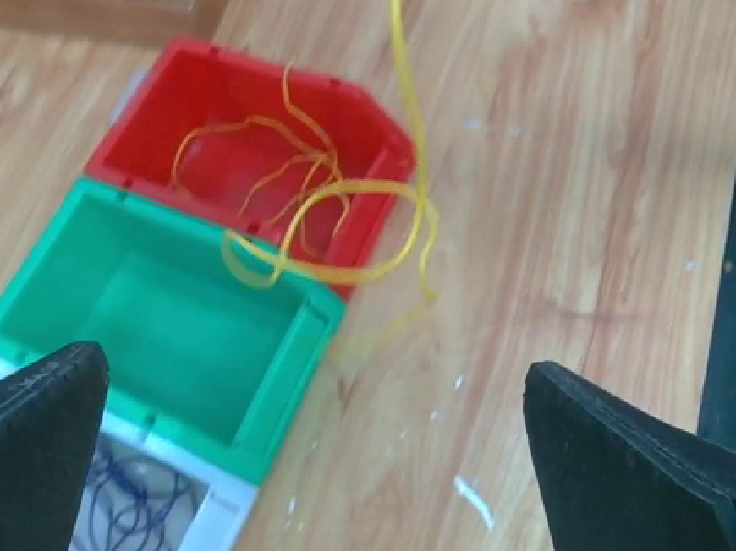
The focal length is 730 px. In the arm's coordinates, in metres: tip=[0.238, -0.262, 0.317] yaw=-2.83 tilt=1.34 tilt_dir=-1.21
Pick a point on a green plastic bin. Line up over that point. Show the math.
Green plastic bin: at (126, 284)
Where the gripper would land: (410, 546)
Gap right in the picture ≈ -0.189 m
Gap up in the picture ≈ 0.171 m
Picture right, in the arm's axes = (cos(yaw), sin(yaw)) = (cos(-2.83), sin(-2.83)) = (-0.952, -0.307)
Picture up, in the arm's axes = (-sin(yaw), cos(yaw)) = (0.307, -0.952)
Move = gap right * picture right + gap up * picture up = -0.189 * (-0.952, -0.307) + 0.171 * (0.307, -0.952) = (0.232, -0.105) m
Goal = tip + move = (0.238, -0.262) + (0.232, -0.105) = (0.470, -0.367) m
Distance to move = sqrt(0.232^2 + (-0.105)^2) = 0.255 m
Lined up before the move (within 0.02 m)? 0.255 >= 0.02, so no
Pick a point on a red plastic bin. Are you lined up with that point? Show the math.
Red plastic bin: at (210, 87)
Where the gripper would land: (410, 546)
Gap right in the picture ≈ -0.123 m
Gap up in the picture ≈ 0.297 m
Picture right, in the arm's axes = (cos(yaw), sin(yaw)) = (cos(-2.83), sin(-2.83)) = (-0.952, -0.307)
Picture up, in the arm's axes = (-sin(yaw), cos(yaw)) = (0.307, -0.952)
Move = gap right * picture right + gap up * picture up = -0.123 * (-0.952, -0.307) + 0.297 * (0.307, -0.952) = (0.208, -0.245) m
Goal = tip + move = (0.238, -0.262) + (0.208, -0.245) = (0.446, -0.507) m
Distance to move = sqrt(0.208^2 + (-0.245)^2) = 0.321 m
Lined up (within 0.02 m)? 0.321 >= 0.02, so no
